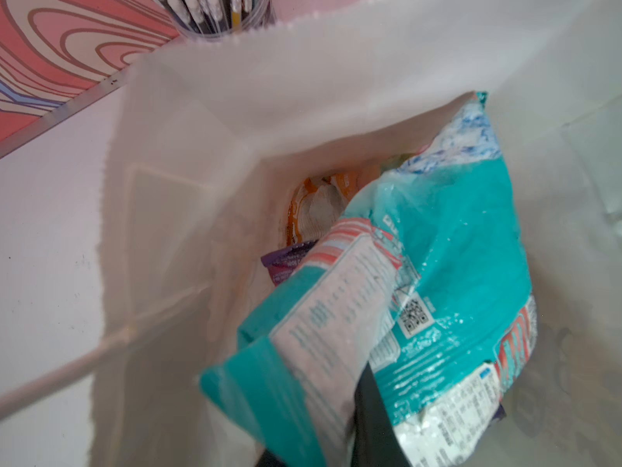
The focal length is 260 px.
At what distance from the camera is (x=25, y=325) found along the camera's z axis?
373 millimetres

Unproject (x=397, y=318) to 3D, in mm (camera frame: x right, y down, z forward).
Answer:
(32, 29, 94)

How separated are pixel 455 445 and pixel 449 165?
0.098 m

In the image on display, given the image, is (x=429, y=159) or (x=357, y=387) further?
(x=429, y=159)

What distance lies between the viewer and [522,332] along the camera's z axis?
0.342 feet

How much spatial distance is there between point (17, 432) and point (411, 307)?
21.59 inches

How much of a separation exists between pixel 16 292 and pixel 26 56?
28.2 centimetres

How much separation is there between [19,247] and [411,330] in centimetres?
51.9

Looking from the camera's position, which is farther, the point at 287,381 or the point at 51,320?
the point at 51,320

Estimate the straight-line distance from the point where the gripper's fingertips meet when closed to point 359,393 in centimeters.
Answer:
2.9

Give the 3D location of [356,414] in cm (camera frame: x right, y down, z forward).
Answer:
(1.2, 4.3, 6.7)

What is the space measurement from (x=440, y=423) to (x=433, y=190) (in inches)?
3.13

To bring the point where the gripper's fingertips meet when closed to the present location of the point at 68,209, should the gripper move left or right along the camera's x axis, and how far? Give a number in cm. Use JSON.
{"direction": "left", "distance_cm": 33.2}

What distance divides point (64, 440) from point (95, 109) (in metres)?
0.409

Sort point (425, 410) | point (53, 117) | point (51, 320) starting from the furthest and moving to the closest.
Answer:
point (53, 117) > point (51, 320) > point (425, 410)

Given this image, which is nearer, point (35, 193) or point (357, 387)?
point (357, 387)

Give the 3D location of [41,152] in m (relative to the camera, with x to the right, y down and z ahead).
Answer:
(-0.373, -0.105, 0.382)

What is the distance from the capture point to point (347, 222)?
0.313 ft

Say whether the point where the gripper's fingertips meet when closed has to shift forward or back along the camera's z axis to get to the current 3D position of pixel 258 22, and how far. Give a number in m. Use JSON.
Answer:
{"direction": "forward", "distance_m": 0.104}

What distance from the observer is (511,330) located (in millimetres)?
101

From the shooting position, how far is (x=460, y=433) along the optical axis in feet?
0.312

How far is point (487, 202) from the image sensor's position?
3.91 inches

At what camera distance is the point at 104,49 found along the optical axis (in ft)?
1.173

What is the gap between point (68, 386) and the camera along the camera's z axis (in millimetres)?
362

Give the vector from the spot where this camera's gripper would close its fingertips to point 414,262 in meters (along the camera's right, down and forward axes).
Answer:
(0.034, -0.039, 0.001)

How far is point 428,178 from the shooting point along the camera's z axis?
0.325 feet

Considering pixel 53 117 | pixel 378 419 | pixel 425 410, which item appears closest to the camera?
pixel 378 419
